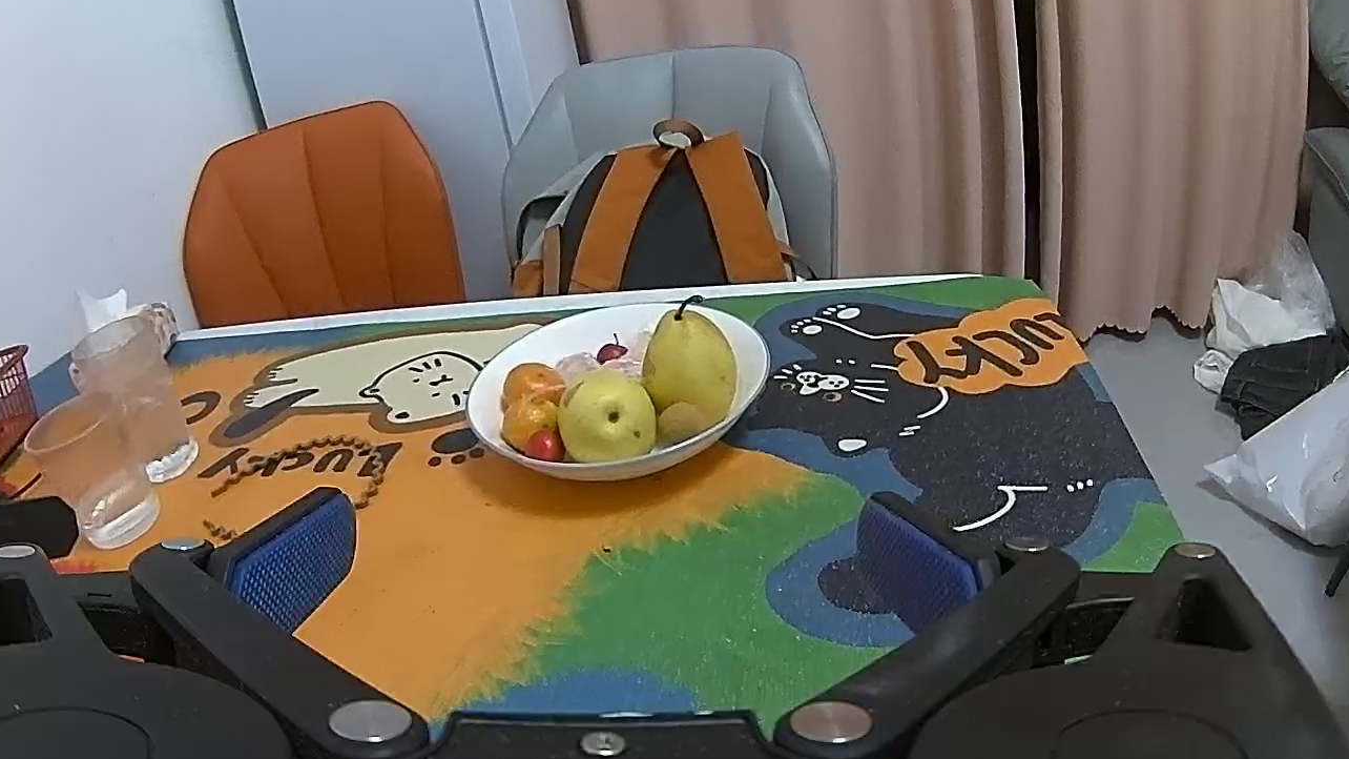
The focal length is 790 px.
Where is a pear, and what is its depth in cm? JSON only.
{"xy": [687, 360], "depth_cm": 47.0}
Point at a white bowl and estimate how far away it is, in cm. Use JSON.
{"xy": [600, 327], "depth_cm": 61.4}
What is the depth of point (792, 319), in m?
0.64
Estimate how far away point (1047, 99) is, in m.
1.48
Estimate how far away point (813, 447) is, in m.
0.48
